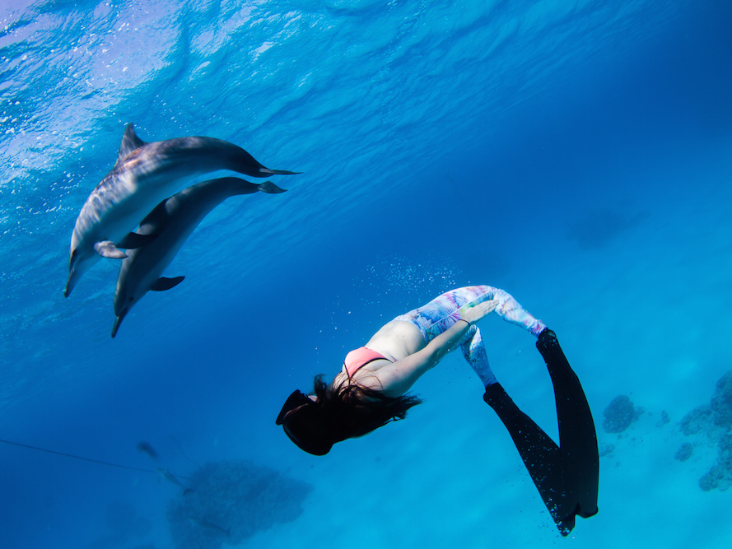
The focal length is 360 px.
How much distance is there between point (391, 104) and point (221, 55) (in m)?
10.7

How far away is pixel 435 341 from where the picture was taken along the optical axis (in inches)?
104

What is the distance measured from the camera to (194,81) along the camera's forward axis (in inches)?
423

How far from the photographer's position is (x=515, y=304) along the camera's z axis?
3888mm

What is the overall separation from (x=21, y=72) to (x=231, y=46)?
16.4 ft

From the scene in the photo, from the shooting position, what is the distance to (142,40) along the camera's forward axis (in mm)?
9020

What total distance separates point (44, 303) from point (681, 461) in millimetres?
24936

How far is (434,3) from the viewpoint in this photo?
13645 mm

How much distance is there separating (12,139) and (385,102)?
1487cm

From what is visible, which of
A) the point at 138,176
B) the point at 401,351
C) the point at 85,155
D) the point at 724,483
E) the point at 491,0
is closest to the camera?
the point at 138,176

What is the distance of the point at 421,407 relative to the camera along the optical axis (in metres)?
19.8

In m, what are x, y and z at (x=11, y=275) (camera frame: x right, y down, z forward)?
(-13.77, 0.04, 13.99)

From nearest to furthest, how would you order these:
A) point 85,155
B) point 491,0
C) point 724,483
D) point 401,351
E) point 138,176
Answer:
1. point 138,176
2. point 401,351
3. point 724,483
4. point 85,155
5. point 491,0

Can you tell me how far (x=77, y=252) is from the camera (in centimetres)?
258

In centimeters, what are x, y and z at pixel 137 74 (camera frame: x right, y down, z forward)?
(-602, -528, 955)

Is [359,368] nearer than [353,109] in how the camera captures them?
Yes

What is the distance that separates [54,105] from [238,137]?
6.10 metres

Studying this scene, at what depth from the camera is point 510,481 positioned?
36.6 feet

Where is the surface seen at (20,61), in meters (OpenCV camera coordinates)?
(-7.49, -4.62, 7.79)

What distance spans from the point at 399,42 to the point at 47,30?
1158cm

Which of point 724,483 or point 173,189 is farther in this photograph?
point 724,483

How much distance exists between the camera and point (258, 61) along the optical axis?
11.5 meters
